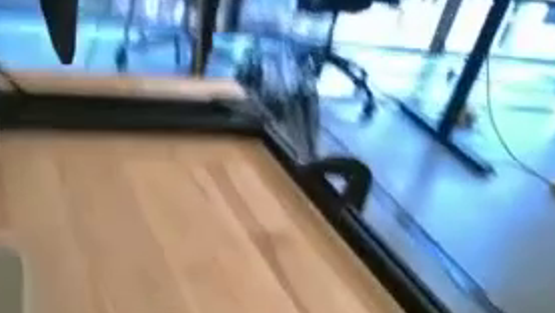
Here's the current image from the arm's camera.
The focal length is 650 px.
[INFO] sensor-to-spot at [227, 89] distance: 0.88 meters.
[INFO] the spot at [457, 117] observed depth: 3.57 meters.
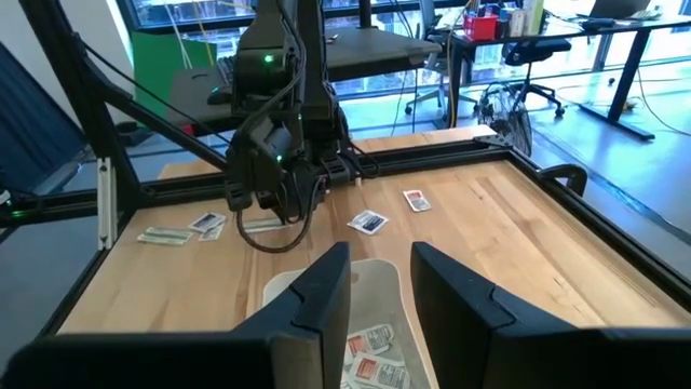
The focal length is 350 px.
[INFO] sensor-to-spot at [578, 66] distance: 3.57 meters.
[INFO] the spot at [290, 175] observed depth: 0.47 meters.
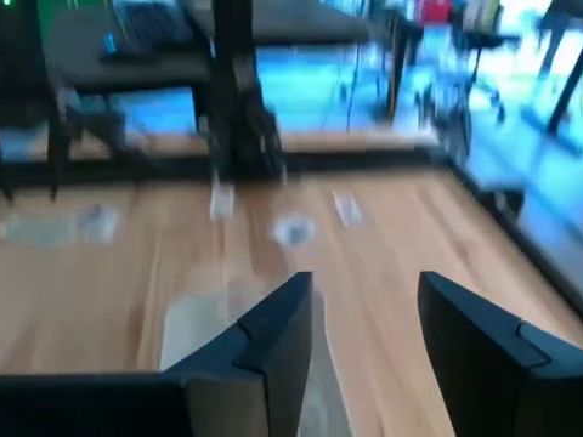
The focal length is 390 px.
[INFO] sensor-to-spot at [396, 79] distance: 2.54 meters.
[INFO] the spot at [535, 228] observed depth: 1.96 meters.
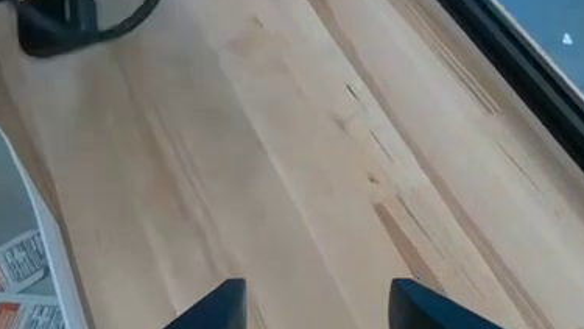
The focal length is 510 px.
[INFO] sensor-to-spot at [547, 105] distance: 0.35 meters.
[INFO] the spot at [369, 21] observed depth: 0.41 meters.
